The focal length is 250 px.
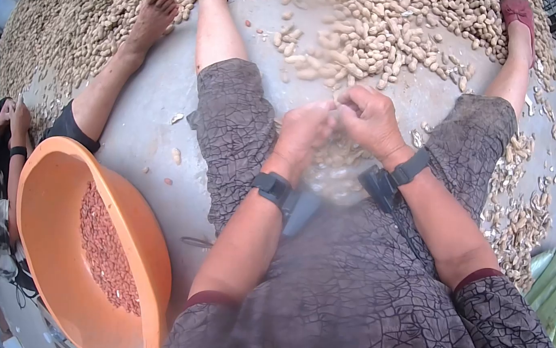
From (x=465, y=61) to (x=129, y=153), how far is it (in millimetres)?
822

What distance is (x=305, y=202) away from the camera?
0.344 meters

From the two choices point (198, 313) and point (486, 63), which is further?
point (486, 63)

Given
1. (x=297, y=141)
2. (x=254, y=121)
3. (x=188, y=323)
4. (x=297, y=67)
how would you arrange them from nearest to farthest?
(x=188, y=323)
(x=297, y=141)
(x=254, y=121)
(x=297, y=67)

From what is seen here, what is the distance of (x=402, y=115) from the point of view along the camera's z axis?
1.445ft

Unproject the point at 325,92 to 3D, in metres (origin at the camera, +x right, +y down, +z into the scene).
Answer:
(0.087, -0.158, 0.460)

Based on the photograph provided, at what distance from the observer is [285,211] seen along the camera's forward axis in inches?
13.43

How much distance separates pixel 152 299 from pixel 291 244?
22.9 centimetres

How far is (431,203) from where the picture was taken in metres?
0.287

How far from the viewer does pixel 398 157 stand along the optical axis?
1.025ft

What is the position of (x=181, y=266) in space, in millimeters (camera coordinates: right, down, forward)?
(-225, 200, 505)

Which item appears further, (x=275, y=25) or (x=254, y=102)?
(x=275, y=25)

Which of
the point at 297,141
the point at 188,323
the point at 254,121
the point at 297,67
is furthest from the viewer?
the point at 297,67

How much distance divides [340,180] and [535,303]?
59.1 cm

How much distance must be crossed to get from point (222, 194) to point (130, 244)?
16.3 centimetres

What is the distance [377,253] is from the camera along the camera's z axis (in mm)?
290

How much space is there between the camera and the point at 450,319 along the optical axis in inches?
6.75

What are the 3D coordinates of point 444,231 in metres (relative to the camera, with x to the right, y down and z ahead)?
(0.218, 0.078, 0.271)

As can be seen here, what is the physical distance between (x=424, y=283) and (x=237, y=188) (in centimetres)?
27.8

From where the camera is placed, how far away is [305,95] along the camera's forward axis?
466 millimetres

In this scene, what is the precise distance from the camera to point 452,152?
1.076 feet

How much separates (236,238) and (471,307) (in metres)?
0.285

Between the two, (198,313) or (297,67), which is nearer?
(198,313)
